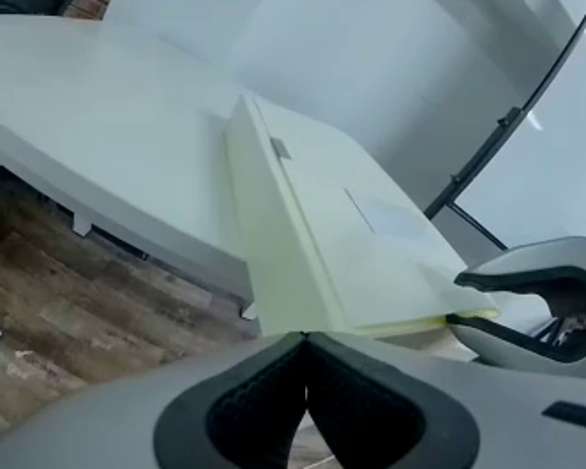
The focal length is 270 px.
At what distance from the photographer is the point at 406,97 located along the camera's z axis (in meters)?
0.777

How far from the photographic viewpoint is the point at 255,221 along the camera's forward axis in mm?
185

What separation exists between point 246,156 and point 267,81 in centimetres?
68.6

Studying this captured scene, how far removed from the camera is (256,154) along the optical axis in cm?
20.7

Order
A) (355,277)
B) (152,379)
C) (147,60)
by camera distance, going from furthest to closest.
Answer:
(147,60) → (355,277) → (152,379)

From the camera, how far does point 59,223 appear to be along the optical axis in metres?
0.816

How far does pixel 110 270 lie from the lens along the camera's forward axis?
33.51 inches

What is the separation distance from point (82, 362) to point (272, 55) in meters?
1.083

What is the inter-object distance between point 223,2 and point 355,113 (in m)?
0.527

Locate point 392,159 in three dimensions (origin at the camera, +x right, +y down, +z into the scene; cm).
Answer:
(36.3, -26.9, 90.4)

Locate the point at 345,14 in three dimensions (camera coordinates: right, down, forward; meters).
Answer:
(0.157, -0.666, 0.642)

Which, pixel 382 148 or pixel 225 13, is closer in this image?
pixel 225 13

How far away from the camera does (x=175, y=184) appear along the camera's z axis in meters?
0.196

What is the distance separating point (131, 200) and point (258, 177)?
0.298 feet

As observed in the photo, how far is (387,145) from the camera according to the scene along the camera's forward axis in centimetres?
87.6

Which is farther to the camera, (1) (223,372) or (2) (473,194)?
(2) (473,194)

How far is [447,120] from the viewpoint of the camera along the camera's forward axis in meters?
0.808

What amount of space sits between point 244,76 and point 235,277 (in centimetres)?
79.1

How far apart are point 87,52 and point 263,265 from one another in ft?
1.295

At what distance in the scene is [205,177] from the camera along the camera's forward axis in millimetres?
226

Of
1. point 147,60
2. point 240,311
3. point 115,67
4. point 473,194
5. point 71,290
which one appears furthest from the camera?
point 240,311

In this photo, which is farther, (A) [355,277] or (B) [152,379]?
(A) [355,277]

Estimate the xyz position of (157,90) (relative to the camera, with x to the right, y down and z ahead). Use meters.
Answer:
(-0.182, -0.188, 0.302)
